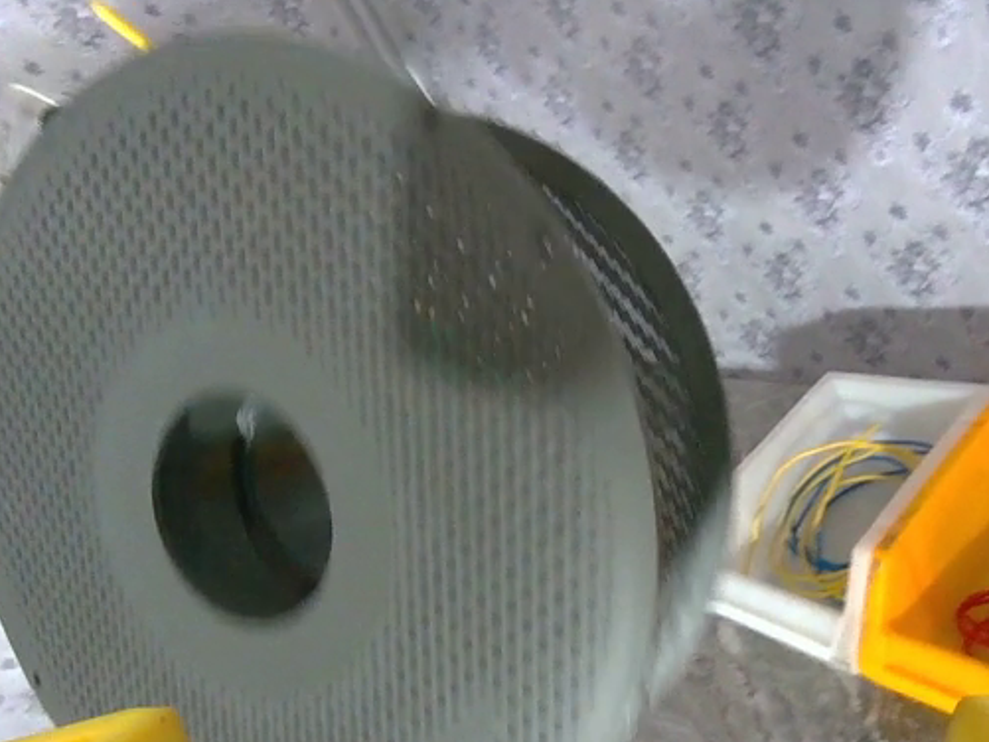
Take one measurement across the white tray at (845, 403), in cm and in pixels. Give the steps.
Real size ≈ 18.7 cm
Edge pixels: (764, 635), (893, 376)
Size in pixels = √((893 - 764)² + (635 - 376)²) = 289 px
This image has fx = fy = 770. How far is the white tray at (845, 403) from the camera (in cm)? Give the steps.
Distance = focal length × real size / size in pixels = 770 × 18.7 / 289 = 49.8 cm
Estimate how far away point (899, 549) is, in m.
0.39
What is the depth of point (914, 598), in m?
0.40
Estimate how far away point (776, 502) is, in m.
0.51
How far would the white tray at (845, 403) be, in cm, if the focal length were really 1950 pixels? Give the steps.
Distance = focal length × real size / size in pixels = 1950 × 18.7 / 289 = 126.2 cm
